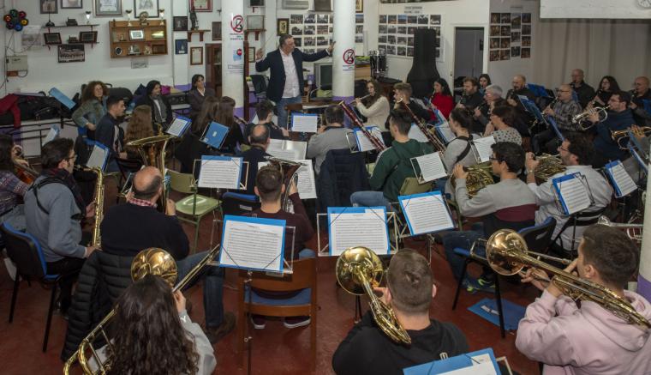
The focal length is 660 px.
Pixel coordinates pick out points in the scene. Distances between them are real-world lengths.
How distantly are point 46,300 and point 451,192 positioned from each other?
3951 mm

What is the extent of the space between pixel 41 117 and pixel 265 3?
4796 millimetres

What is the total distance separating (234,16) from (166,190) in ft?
18.2

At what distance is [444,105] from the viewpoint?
1105cm

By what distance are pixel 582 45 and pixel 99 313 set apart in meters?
11.0

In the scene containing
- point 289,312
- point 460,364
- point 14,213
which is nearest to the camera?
point 460,364

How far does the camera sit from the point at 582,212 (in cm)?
553

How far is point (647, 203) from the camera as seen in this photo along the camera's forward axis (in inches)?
155

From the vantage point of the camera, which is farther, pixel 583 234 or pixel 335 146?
pixel 335 146

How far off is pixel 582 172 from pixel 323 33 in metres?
8.77

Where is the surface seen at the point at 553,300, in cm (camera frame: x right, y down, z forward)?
(110, 55, 319)

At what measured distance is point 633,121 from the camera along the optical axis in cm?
841

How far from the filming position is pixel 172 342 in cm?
264

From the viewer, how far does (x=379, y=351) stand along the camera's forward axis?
2729 millimetres

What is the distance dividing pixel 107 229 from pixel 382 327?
2257 mm

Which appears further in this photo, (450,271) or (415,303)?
(450,271)

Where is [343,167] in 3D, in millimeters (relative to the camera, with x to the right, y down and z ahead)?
(185, -207, 6926)

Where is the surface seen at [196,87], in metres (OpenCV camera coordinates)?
(-2.04, -1.57, 10.43)

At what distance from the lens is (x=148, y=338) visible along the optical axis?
2.61 meters

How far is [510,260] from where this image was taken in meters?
3.84

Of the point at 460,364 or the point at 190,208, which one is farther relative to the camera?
the point at 190,208

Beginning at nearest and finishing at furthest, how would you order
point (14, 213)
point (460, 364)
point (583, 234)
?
point (460, 364), point (583, 234), point (14, 213)

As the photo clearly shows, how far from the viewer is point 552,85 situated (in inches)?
507
